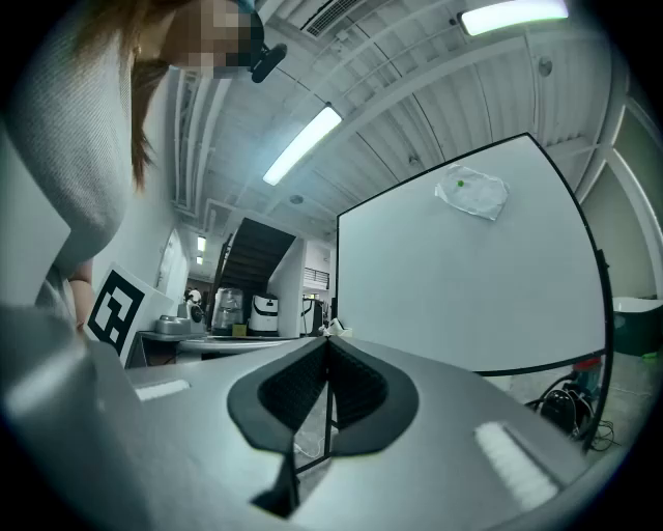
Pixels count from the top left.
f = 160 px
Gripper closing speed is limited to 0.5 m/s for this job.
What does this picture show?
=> A wide-angle view from a gripper with dark jaws, facing a large whiteboard in an indoor workspace while a person leans in at the left.
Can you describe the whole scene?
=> The fisheye view looks out past dark gripper jaws into a room with a white ceiling, exposed pipes and bright tube lights. A large black-framed whiteboard with a clear plastic bag on it fills the right side, and a person in a light grey top with a blurred face leans in at the left. Behind them are a dark staircase and a counter holding various items.
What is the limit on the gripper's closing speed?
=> 0.5 m/s
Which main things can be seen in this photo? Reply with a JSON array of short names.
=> ["gripper jaws", "whiteboard", "clear plastic bag", "person", "black-and-white marker", "ceiling lights", "staircase", "cables"]
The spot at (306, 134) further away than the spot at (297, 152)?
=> No.
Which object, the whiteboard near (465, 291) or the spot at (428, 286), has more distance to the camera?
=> spot at (428, 286)
